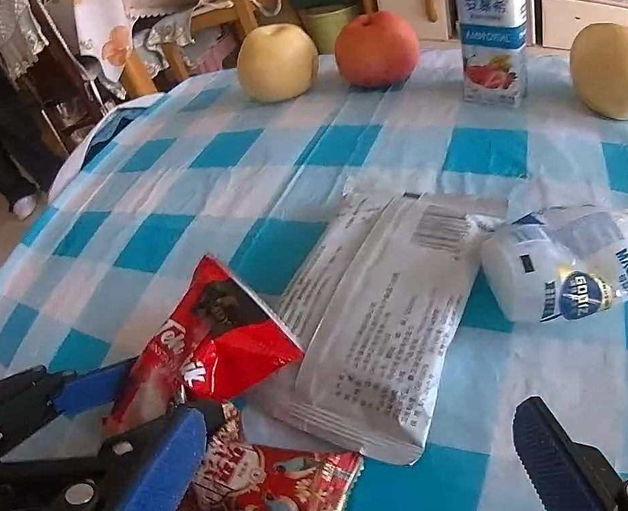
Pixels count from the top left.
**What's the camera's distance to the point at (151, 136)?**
Its depth is about 44.5 cm.

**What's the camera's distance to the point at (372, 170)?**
Its depth is about 27.6 cm.

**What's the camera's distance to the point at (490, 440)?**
Its depth is about 14.0 cm.

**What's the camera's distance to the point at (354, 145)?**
Its depth is about 30.2 cm.

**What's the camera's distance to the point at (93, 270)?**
Its depth is about 29.9 cm.

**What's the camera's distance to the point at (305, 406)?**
Its depth is about 16.8 cm.

